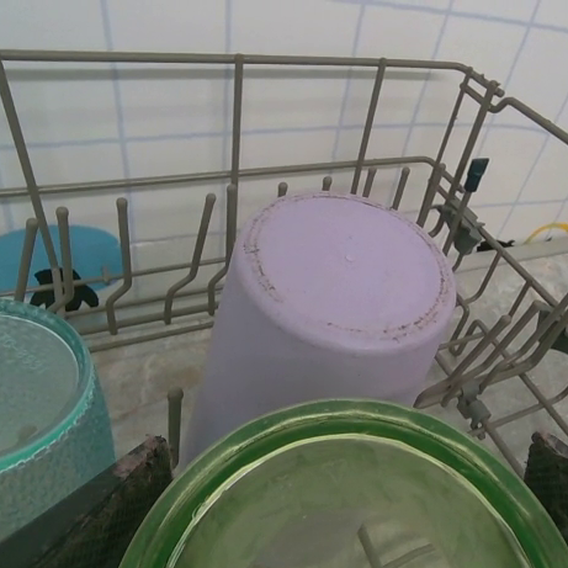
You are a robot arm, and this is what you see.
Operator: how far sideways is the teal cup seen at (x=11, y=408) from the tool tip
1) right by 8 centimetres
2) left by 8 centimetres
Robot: 2
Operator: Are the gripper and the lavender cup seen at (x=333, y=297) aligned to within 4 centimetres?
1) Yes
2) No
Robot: 1
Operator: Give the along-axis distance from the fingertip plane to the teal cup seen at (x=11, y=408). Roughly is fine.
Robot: 2 centimetres
